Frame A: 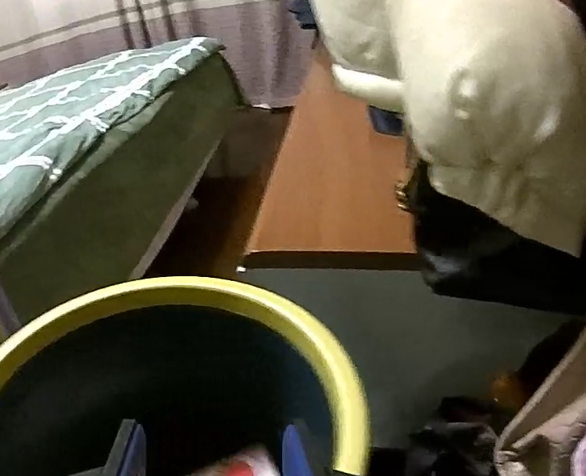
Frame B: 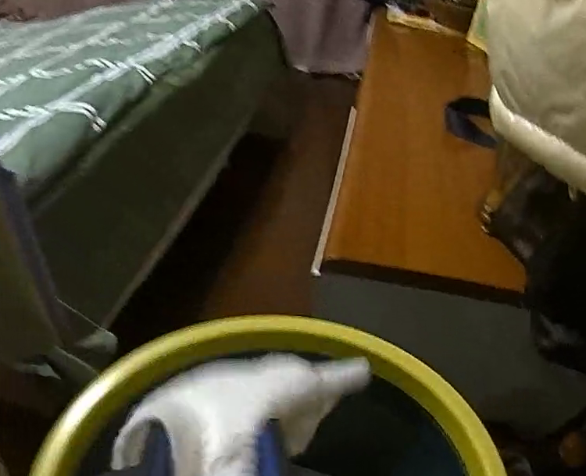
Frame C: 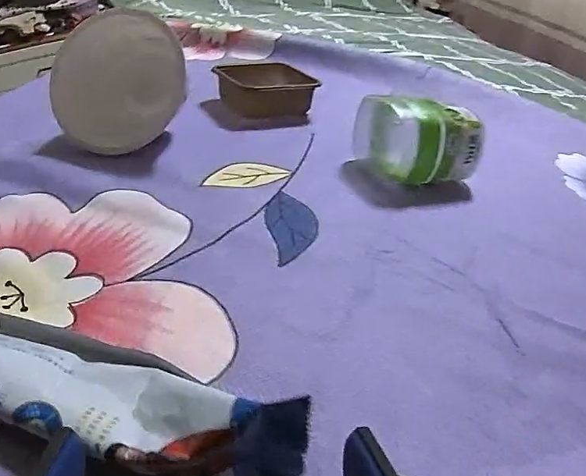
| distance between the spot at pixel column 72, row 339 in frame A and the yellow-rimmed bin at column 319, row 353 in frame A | 6.6 inches |
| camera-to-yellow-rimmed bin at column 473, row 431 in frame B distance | 8.8 inches |
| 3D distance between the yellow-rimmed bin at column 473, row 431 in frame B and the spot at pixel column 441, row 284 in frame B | 11.8 inches |
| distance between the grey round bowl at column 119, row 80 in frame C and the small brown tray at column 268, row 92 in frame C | 4.3 inches |
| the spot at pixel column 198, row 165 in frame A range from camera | 64.8 inches |
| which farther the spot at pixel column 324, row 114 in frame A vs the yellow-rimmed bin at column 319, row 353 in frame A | the spot at pixel column 324, row 114 in frame A |
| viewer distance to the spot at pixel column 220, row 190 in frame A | 82.7 inches |
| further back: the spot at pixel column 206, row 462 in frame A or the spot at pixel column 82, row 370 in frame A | the spot at pixel column 206, row 462 in frame A |
